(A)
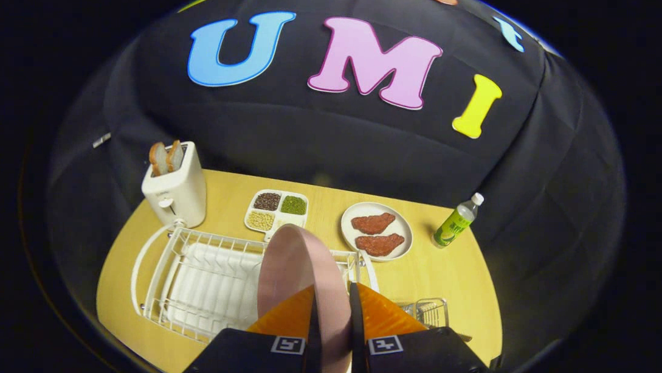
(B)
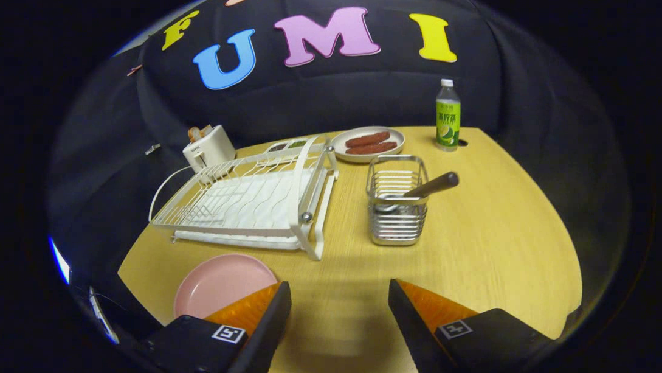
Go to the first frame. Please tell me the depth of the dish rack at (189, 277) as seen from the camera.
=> approximately 30.2 cm
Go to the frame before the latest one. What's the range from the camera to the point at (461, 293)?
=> approximately 36.9 cm
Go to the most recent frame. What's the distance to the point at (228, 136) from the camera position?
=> approximately 82.2 cm
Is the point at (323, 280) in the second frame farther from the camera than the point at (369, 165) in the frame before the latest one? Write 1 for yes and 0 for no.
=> 0
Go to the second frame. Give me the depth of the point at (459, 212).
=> approximately 27.2 cm
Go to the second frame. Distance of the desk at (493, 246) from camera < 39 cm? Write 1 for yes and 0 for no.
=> 1
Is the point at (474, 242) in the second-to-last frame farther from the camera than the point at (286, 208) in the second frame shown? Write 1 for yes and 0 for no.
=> 1
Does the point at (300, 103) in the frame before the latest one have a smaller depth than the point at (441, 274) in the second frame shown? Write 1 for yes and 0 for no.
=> 0
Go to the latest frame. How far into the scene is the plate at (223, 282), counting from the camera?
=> approximately 23.8 cm
